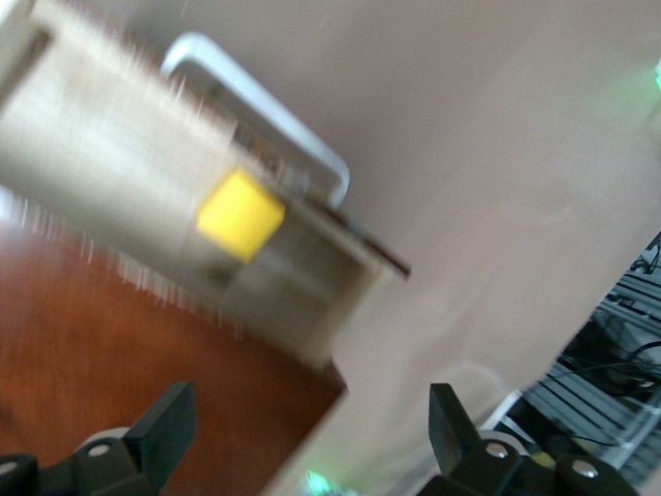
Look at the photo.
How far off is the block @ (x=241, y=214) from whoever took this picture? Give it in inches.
around 12.0 inches
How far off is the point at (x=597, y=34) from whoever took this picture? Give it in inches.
around 22.1 inches
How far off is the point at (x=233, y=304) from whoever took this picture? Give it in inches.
around 14.3 inches
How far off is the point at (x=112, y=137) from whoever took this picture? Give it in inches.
around 11.5 inches
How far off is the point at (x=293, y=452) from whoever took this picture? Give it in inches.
around 13.5 inches
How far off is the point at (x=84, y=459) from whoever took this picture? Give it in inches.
around 4.2 inches
